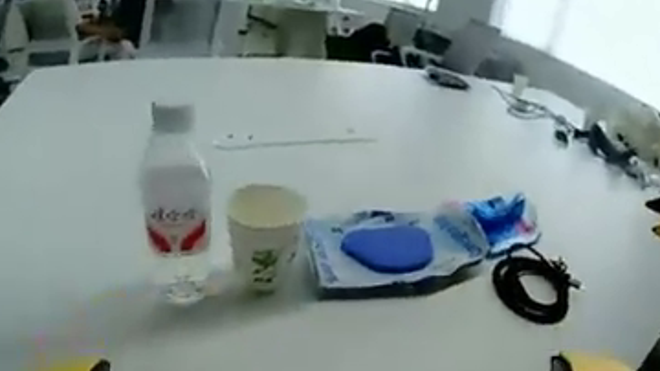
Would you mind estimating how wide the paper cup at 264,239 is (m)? Around 0.06 m.
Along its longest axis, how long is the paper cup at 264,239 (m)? Around 0.10 m.
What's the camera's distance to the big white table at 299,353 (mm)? Around 301 mm.
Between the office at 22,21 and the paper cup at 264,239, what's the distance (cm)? Around 262 cm.
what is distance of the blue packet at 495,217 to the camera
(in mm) Around 489 mm.
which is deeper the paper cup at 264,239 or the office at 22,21 The office.
